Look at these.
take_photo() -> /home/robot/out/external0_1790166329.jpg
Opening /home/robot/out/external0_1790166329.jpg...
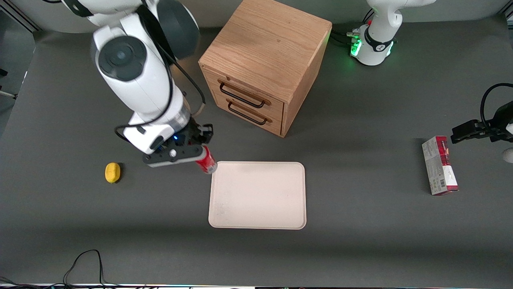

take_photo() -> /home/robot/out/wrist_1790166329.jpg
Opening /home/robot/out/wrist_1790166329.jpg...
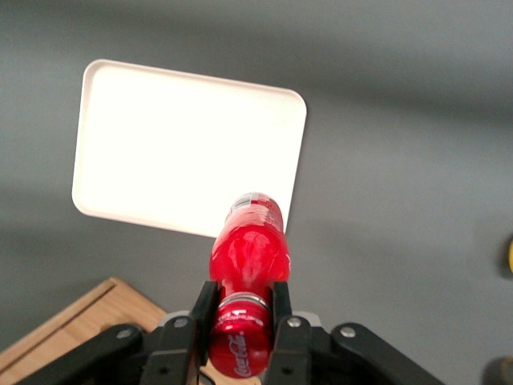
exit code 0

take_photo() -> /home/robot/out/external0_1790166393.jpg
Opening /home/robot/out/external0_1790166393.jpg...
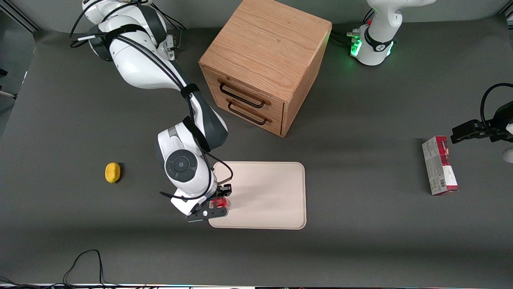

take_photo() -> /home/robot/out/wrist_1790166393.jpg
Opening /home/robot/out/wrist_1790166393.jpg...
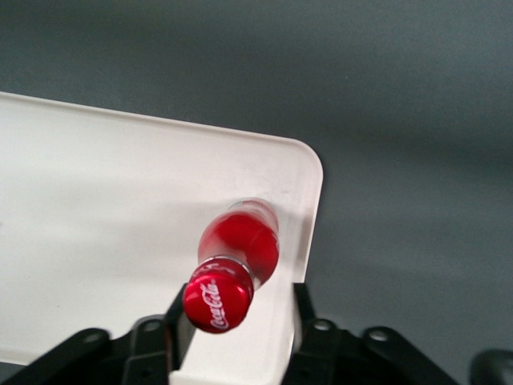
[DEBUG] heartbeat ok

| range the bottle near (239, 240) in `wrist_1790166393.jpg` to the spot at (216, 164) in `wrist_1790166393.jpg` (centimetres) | 13.9 |
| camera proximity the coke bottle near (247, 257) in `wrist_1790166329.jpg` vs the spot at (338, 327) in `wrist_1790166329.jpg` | spot at (338, 327) in `wrist_1790166329.jpg` |
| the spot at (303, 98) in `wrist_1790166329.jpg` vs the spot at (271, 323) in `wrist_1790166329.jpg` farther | spot at (303, 98) in `wrist_1790166329.jpg` |
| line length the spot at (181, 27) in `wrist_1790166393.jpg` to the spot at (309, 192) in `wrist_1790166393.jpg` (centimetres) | 19.8 |
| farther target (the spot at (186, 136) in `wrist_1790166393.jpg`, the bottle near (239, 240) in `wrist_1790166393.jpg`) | spot at (186, 136) in `wrist_1790166393.jpg` |
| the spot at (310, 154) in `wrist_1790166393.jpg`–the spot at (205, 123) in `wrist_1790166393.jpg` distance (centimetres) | 10.6 |
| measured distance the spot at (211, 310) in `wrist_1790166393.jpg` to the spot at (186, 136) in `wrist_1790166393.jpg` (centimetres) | 20.7 |
